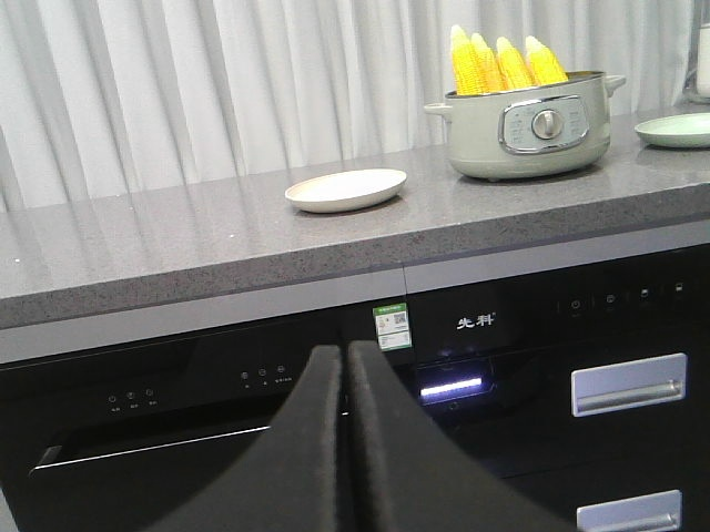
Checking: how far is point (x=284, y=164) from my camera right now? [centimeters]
130.8 centimeters
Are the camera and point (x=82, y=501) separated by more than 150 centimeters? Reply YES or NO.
NO
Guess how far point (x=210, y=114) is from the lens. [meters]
1.257 meters
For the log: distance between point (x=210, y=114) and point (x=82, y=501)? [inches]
32.1 inches
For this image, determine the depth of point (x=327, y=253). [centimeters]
69.3 centimeters
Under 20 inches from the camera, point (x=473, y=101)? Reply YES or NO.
NO
